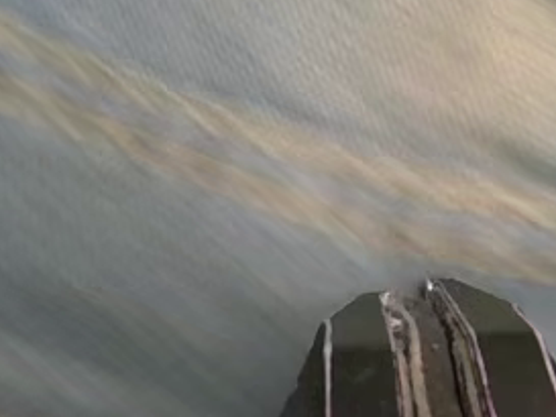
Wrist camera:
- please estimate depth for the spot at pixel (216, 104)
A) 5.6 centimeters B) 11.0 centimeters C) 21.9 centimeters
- B
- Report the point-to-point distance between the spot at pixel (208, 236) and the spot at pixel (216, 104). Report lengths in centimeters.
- 1.9 centimeters
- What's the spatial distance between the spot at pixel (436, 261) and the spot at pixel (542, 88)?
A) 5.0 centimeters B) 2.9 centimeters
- B
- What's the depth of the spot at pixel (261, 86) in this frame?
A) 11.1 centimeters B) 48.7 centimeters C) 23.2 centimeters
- A
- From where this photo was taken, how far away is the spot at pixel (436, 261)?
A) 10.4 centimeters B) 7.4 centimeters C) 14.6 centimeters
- A
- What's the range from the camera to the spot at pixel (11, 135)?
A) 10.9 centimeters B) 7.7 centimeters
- A
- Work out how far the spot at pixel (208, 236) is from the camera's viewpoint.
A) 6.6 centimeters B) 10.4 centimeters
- B
